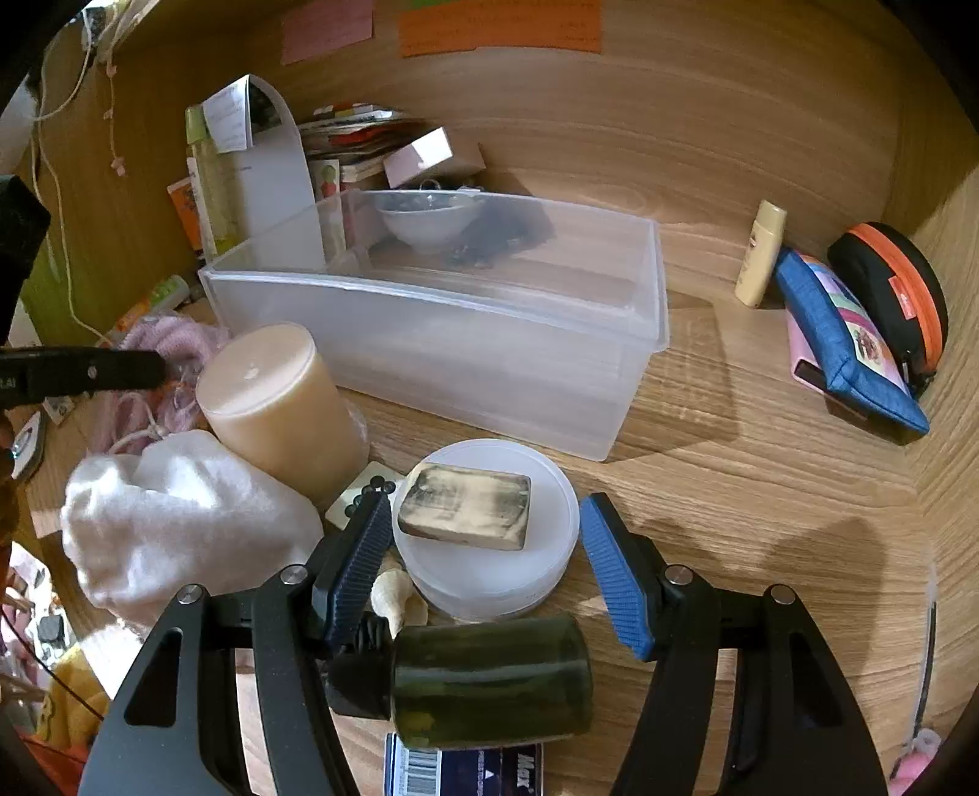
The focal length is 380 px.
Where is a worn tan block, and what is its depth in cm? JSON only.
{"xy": [465, 506], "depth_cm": 11.8}
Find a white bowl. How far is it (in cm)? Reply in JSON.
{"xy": [425, 221], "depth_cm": 28.2}
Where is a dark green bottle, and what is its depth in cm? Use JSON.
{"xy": [489, 680], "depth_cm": 7.9}
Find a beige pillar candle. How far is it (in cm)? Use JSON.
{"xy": [275, 405], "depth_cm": 11.3}
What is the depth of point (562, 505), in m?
0.123
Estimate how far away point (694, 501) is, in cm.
15.2
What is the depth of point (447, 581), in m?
0.108
